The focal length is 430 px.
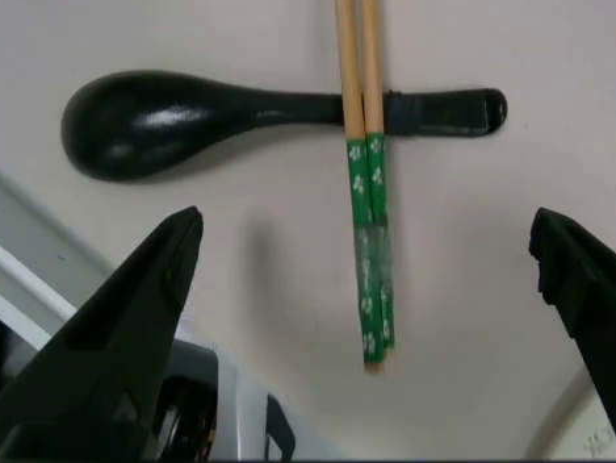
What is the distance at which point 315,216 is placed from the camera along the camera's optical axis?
168 mm

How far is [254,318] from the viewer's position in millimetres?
164

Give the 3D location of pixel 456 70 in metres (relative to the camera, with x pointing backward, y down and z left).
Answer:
(-0.173, -0.067, -0.061)

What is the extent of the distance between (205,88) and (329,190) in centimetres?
5.8

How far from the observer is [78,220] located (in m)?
0.17

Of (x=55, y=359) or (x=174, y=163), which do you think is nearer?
(x=55, y=359)

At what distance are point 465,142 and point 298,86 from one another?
0.07 metres

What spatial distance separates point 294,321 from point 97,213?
8.4 cm

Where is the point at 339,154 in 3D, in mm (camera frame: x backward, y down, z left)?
(-169, -30, -13)

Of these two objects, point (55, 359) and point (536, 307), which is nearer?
point (55, 359)

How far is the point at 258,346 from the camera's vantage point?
164 millimetres

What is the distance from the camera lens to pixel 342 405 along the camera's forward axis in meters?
0.16

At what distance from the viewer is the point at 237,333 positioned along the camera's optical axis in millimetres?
164

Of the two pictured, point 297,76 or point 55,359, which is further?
point 297,76

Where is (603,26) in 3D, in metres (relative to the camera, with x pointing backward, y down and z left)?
(-0.176, -0.089, -0.129)

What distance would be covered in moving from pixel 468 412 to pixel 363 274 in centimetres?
7.2

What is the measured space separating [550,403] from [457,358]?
4.3cm

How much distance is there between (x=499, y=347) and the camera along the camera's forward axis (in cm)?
16.6

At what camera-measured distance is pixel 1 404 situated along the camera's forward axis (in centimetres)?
6.5

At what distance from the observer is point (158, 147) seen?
0.15 meters

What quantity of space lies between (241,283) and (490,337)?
10.1 cm
